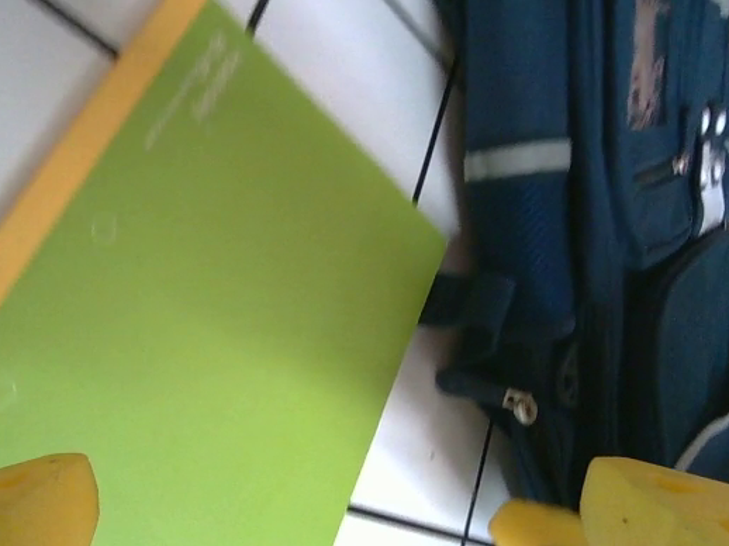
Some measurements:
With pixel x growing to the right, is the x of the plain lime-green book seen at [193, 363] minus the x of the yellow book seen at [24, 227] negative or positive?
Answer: Positive.
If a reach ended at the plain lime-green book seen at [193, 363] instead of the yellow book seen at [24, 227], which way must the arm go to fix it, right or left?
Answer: Left.
